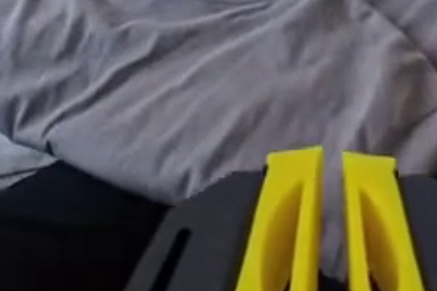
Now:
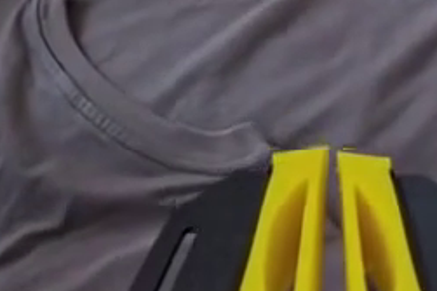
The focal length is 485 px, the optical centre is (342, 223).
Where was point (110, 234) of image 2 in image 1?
[195, 51]
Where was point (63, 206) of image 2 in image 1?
[150, 41]
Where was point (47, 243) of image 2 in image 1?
[140, 69]
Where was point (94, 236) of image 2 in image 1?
[181, 56]
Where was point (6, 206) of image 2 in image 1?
[99, 57]
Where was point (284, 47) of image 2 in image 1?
out of view
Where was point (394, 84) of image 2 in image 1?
out of view
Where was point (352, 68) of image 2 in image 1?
out of view
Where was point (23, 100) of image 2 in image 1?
out of view
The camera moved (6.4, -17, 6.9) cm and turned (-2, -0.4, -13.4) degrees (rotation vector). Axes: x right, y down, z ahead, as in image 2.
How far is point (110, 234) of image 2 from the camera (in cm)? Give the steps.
Same point in image 1: (195, 51)
Lens distortion: too large to triangulate
Depth by eye ≈ 26.6 cm
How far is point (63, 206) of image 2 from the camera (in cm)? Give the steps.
Same point in image 1: (150, 41)
Lens distortion: too large to triangulate
Depth by eye ≈ 26.6 cm
